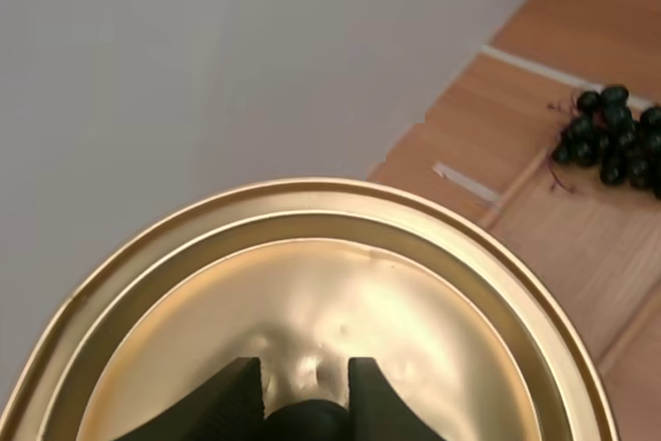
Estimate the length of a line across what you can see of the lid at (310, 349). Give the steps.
True size ~ 15.6 cm
Endpoints: (52, 322), (598, 379)
Size in pixels = sqrt((598 - 52)**2 + (379 - 322)**2) = 549 px
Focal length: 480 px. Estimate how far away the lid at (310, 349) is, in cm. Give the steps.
Depth = focal length * true size / size in pixels = 480 * 15.6 / 549 = 13.6 cm
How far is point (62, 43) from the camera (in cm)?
25.6
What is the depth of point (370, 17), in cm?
38.8
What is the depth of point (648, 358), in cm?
40.1
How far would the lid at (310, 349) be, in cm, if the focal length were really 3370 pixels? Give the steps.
Depth = focal length * true size / size in pixels = 3370 * 15.6 / 549 = 95.8 cm
